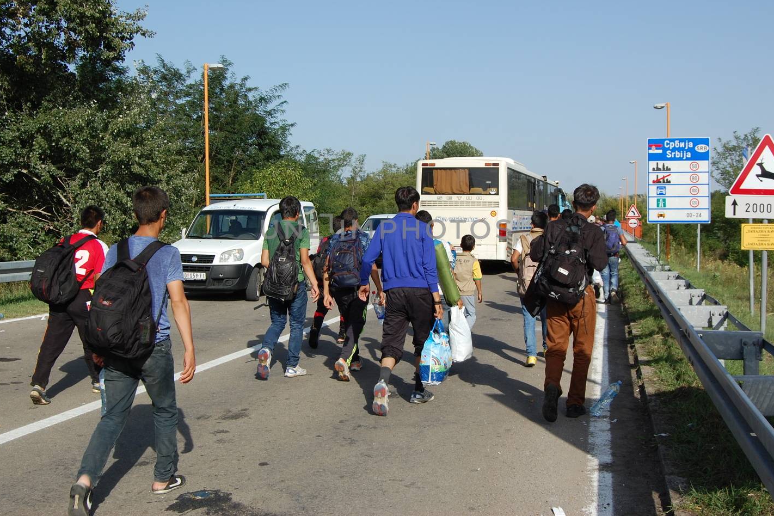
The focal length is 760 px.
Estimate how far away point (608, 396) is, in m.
6.66
